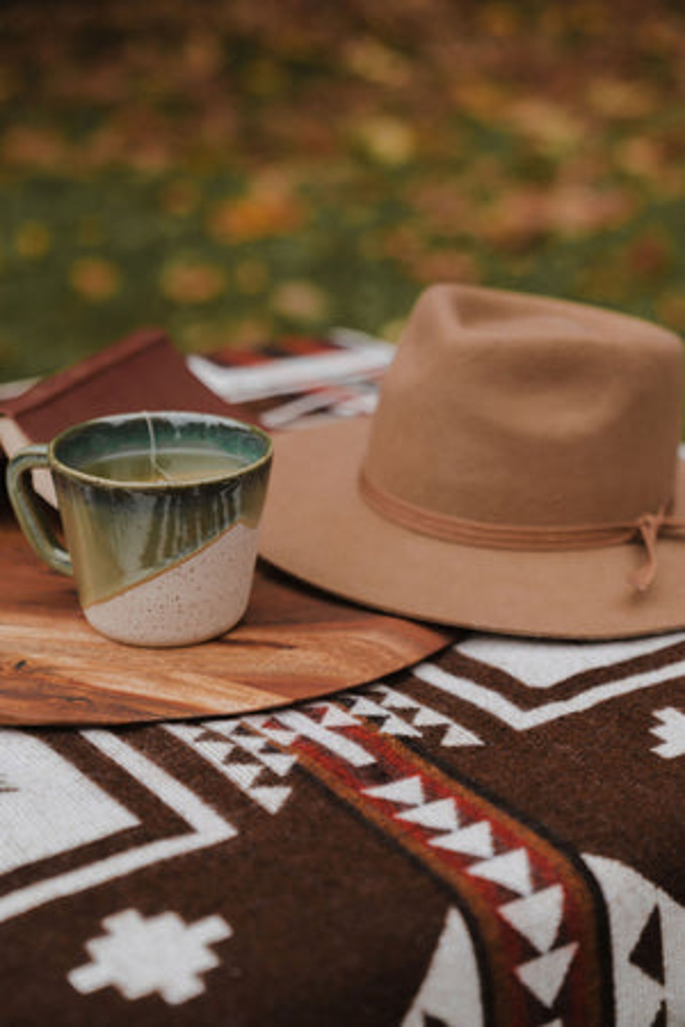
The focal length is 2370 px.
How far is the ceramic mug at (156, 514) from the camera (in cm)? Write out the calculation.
Endpoints: (6, 489), (268, 489)
Actual span ~ 11.6 cm
Apparent span = 268 - 6 = 262 px
Distance from the camera = focal length * actual span / apparent span = 2370 * 11.6 / 262 = 104.9 cm
